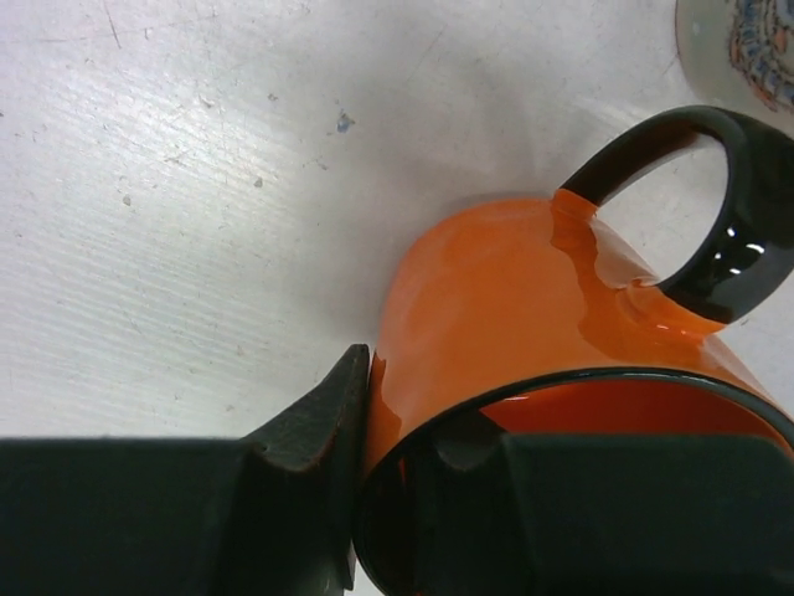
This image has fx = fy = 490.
Prompt: Is the tool tip left of the black handle seen at (732, 248)? Write 1 for yes and 0 for no.
Response: 1

Prompt: Is the orange mug seen at (509, 298) on the left or right of the gripper as seen in the photo? Answer in a sentence.
Response: To center on the orange mug seen at (509, 298), the arm must translate right.

Prompt: camera to the black handle seen at (732, 248) distance pls
In m, please. A rough figure will do. Answer in a sentence.
Response: The scene depth at the black handle seen at (732, 248) is 0.07 meters.

